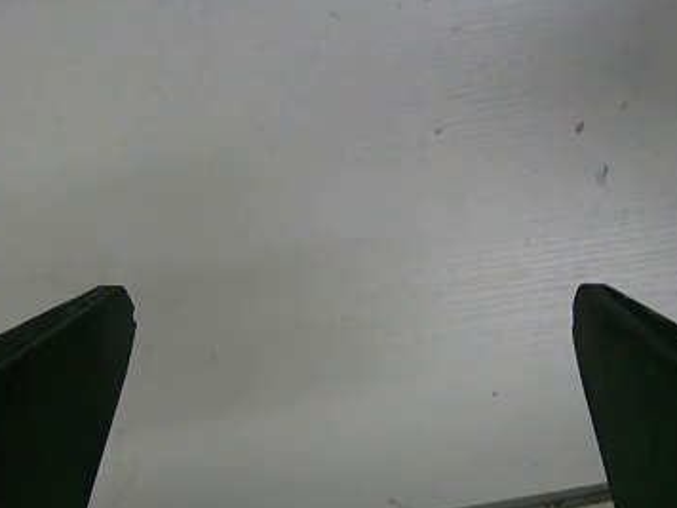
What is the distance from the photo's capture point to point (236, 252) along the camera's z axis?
14.78 inches

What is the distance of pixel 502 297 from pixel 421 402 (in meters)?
0.073

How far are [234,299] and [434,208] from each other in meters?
0.111

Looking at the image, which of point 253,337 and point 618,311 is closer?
point 618,311

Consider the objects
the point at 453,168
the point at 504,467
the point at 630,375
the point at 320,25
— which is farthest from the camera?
the point at 504,467

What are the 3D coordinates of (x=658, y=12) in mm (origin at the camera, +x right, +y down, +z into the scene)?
(154, -116, 343)

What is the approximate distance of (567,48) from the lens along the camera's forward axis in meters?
0.348

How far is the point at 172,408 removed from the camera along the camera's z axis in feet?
1.315

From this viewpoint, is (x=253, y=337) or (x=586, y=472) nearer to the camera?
(x=253, y=337)

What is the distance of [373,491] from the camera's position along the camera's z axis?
421mm

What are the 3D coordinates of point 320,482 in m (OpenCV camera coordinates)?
(-0.009, 0.126, 0.418)

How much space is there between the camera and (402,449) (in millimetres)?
414

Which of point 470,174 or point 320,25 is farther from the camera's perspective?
point 470,174

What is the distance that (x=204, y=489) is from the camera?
41.7 centimetres

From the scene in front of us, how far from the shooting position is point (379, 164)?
0.363 m

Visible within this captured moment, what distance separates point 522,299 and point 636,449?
27.7 centimetres

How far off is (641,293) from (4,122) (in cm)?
33.0

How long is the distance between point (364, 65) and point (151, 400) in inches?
8.08

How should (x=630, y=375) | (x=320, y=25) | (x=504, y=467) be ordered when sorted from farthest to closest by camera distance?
(x=504, y=467), (x=320, y=25), (x=630, y=375)

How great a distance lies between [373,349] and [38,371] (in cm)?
29.0

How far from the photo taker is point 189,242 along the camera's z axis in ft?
1.224

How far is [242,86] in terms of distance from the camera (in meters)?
0.350

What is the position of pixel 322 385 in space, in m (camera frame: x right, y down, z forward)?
(-0.008, 0.069, 0.400)
